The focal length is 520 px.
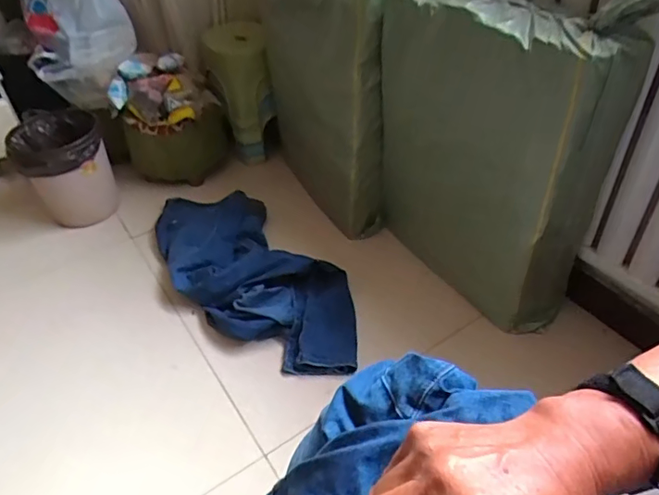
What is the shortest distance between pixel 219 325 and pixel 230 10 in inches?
44.77

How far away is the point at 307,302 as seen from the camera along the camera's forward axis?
1248mm

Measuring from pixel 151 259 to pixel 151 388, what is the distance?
0.449 meters

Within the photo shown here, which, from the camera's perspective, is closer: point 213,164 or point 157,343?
point 157,343

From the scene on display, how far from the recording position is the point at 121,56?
1739mm

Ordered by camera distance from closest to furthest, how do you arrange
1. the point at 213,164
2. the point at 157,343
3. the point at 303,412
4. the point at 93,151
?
the point at 303,412 < the point at 157,343 < the point at 93,151 < the point at 213,164

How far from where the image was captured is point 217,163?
1765 millimetres

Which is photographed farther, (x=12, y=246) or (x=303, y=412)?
(x=12, y=246)

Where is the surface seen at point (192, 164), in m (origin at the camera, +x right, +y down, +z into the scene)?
(-0.448, -0.273, 1.726)

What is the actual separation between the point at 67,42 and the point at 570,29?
5.059 ft

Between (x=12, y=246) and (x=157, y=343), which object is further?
(x=12, y=246)

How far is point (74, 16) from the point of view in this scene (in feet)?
5.415

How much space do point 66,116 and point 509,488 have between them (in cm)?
177.3

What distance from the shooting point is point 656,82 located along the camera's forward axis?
0.820m

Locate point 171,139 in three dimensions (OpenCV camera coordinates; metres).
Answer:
(-0.490, -0.336, 1.635)

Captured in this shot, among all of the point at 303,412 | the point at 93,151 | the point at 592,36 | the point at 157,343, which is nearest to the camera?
the point at 592,36

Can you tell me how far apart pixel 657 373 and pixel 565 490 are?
0.114 meters

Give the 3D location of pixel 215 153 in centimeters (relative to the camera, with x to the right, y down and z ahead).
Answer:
(-38.5, -31.7, 176.6)

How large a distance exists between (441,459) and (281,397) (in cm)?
89.1

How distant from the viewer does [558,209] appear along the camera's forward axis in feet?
3.146

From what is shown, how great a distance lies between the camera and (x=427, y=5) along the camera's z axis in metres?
1.017

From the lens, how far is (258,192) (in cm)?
186.8

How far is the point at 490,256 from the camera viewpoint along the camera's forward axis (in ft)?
3.749
